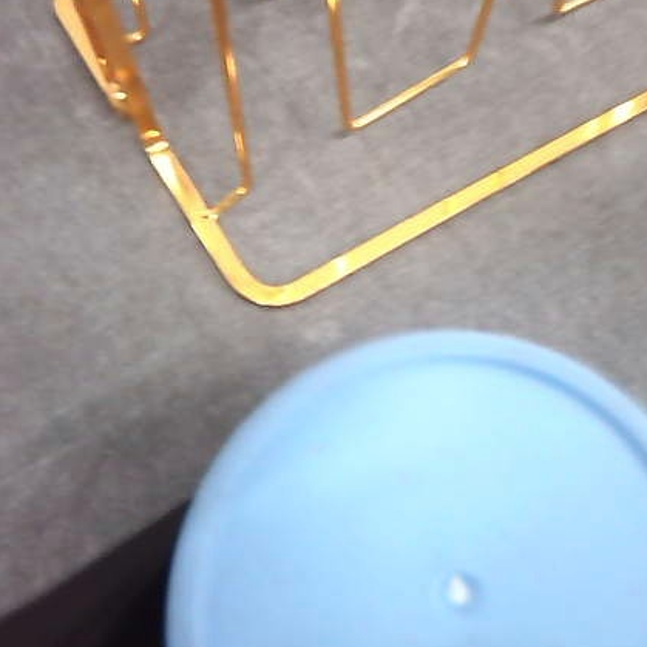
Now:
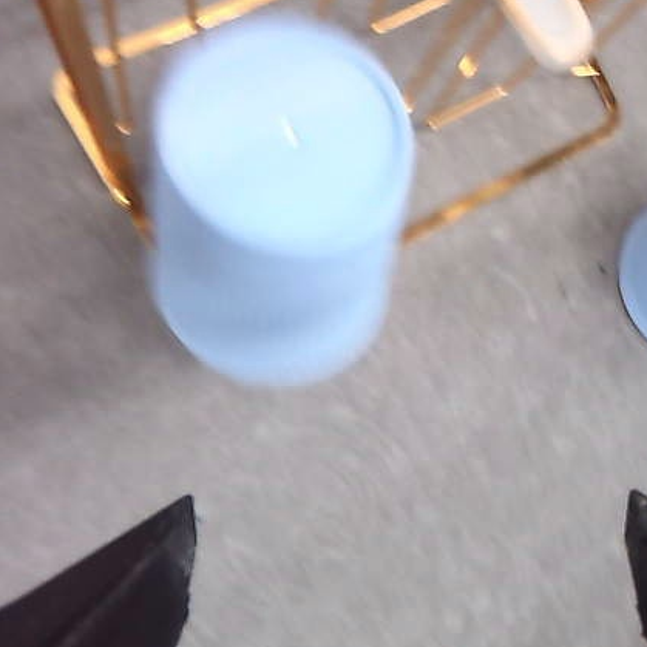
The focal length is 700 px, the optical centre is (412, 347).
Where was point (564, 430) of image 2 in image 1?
out of view
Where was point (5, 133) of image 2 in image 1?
out of view
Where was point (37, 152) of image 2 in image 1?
[23, 72]
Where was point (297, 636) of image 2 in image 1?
out of view
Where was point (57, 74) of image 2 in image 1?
out of view
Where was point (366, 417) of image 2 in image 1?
hidden
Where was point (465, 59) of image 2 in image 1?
out of view
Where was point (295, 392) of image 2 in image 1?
hidden
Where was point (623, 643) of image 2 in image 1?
out of view
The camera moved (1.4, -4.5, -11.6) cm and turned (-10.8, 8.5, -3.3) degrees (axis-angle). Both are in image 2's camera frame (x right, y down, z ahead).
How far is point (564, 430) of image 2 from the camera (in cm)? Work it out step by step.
Same point in image 1: out of view, so can't triangulate
Depth: about 32.7 cm
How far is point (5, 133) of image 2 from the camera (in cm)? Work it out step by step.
Same point in image 1: out of view, so can't triangulate
Depth: about 28.4 cm
